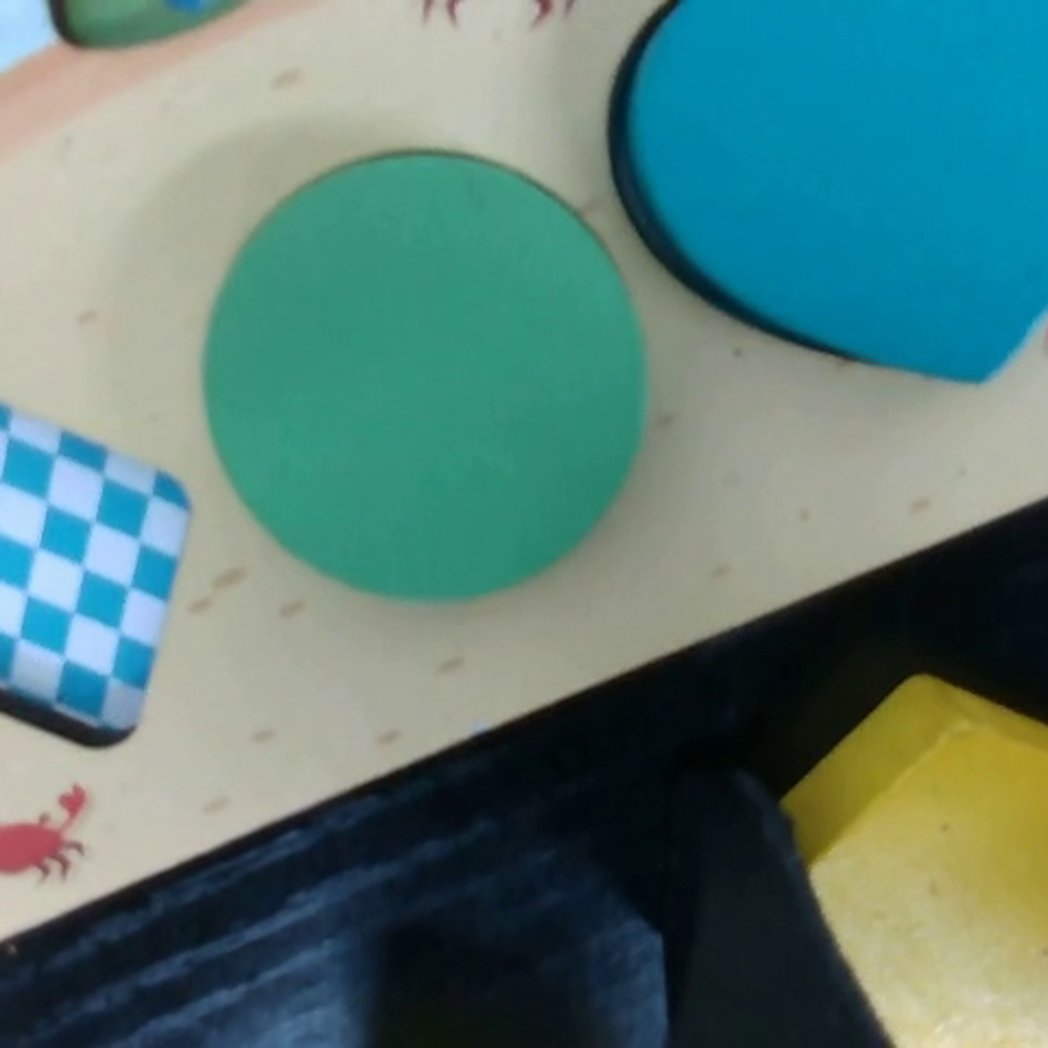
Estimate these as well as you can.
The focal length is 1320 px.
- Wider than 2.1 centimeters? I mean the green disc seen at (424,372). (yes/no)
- yes
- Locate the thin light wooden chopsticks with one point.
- I don't see the thin light wooden chopsticks anywhere in the frame.
